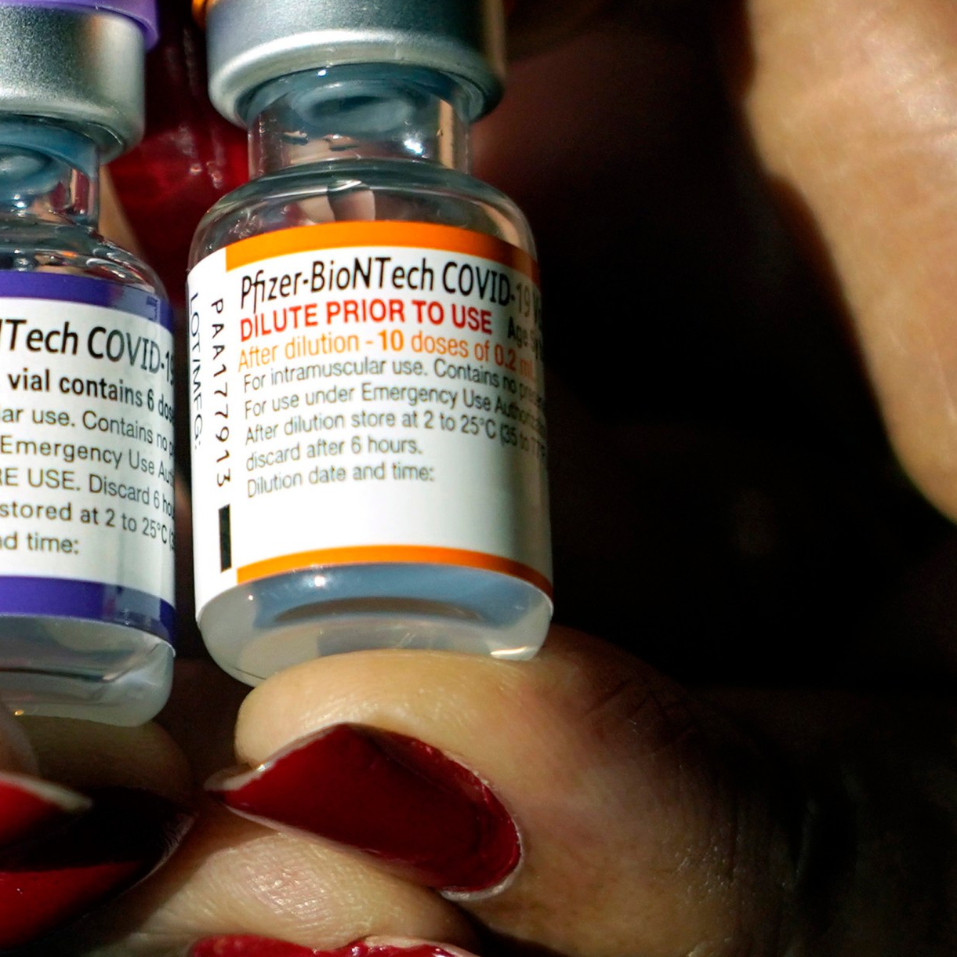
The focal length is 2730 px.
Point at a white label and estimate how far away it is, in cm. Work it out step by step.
Pixel: (367, 404)
Opposite edges: (190, 419), (540, 387)
Size in the image = √((540 - 190)² + (419 - 387)²) = 351 px
Actual size ≈ 1.5 cm
Distance from the camera = focal length × actual size / size in the image = 2730 × 1.5 / 351 = 11.7 cm
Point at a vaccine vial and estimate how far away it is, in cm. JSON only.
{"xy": [364, 302], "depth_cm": 11.9}
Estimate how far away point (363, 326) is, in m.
0.119
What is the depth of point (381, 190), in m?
0.125
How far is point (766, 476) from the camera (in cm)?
15.9
